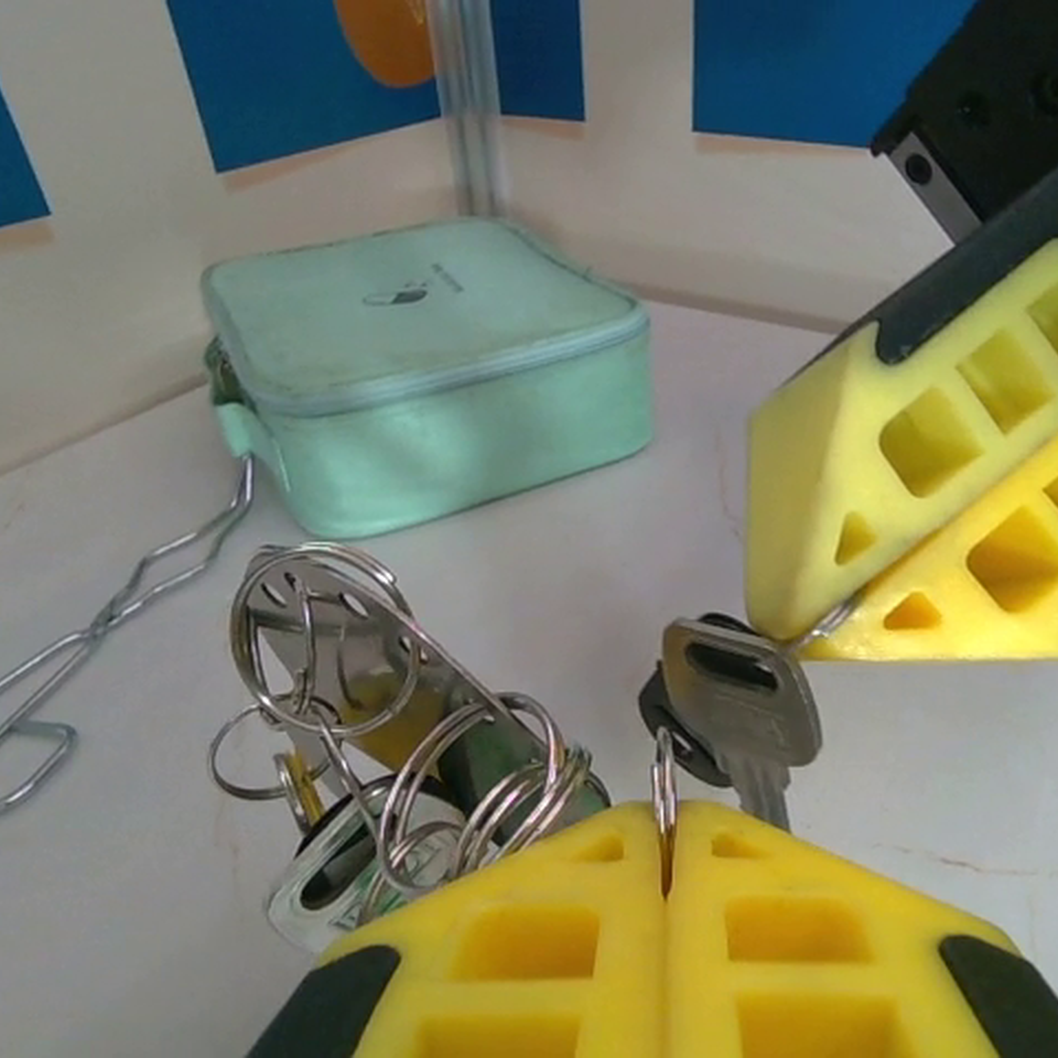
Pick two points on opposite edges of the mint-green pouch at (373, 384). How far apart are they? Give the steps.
Actual size ≈ 24.1 cm
Opposite edges: (217, 413), (646, 334)
Size in the image = sqrt((646 - 217)^2 + (413 - 334)^2) = 436 px
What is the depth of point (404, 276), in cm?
55.6
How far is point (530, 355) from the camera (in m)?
0.459
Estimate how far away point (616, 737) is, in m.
0.352
